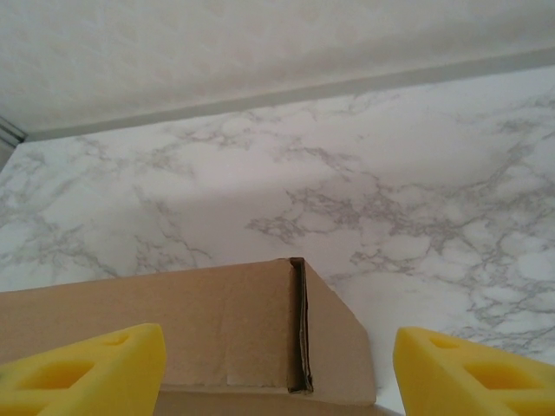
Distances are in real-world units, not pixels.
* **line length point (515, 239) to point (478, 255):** 2.9 centimeters
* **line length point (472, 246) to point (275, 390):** 22.3 centimeters
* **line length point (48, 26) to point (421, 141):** 47.3 centimeters
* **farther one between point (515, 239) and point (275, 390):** point (515, 239)
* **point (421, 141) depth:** 33.1 centimeters
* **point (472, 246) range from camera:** 27.1 centimeters
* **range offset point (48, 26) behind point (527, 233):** 16.9 centimeters
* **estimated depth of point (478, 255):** 26.6 centimeters
